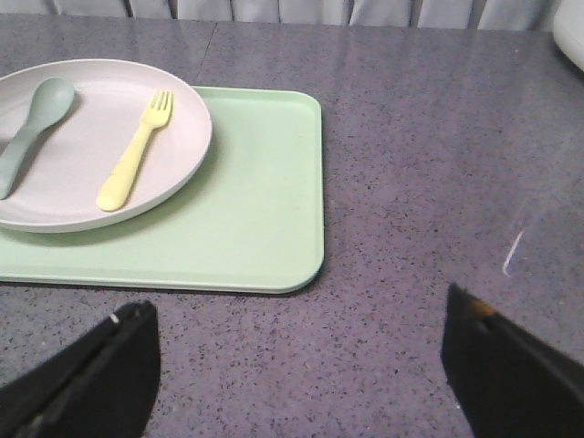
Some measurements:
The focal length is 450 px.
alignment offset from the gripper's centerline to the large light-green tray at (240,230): 1.7 inches left, 2.8 inches down
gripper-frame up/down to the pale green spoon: 0.7 inches up
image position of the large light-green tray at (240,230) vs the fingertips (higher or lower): higher
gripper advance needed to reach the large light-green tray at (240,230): 9.0 inches
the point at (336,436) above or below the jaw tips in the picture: below
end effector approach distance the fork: 10.4 inches
